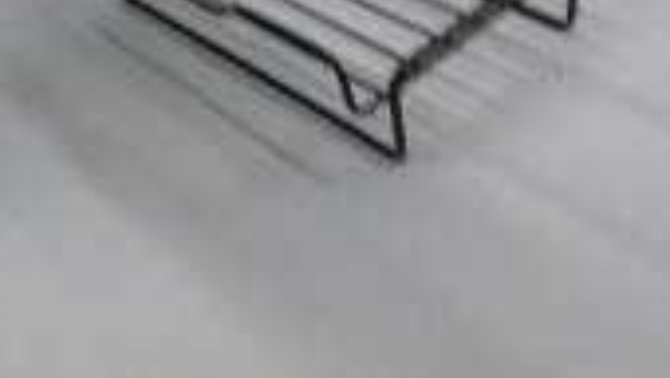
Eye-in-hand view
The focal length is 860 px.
(1) Please compute the straight-line distance between the surface at (455, 179) and the surface at (57, 112). Give it in cm. Roughly is fine.
Solution: 18 cm
(2) Please compute the straight-line distance between the surface at (120, 33) and the surface at (648, 356). Give it in cm. Roughly is fine.
Solution: 29 cm
(3) Please compute the straight-line distance between the surface at (104, 41) and the surface at (561, 120). Give it in cm. Roughly is fine.
Solution: 22 cm
